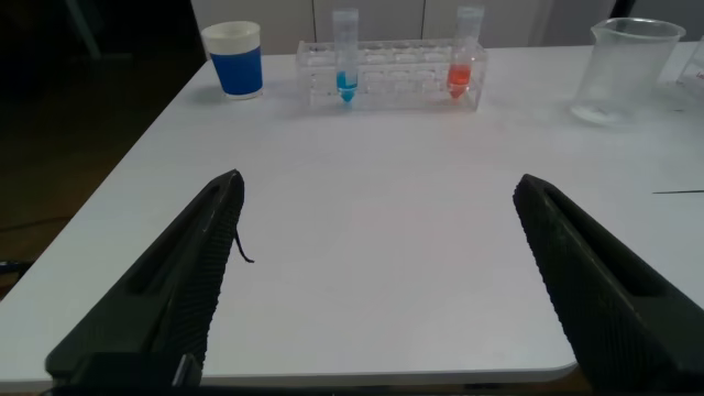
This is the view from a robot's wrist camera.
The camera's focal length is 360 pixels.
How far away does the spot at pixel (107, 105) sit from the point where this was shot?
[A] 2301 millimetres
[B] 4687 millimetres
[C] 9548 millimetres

A

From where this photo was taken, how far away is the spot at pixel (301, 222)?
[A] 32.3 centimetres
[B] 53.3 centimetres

A

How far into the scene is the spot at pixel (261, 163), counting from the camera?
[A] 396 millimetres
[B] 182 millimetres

A

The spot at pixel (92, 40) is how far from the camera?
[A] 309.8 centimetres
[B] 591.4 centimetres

A

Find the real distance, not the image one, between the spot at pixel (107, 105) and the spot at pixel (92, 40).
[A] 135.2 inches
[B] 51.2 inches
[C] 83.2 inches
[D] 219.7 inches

B

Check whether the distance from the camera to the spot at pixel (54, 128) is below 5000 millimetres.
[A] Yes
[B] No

A

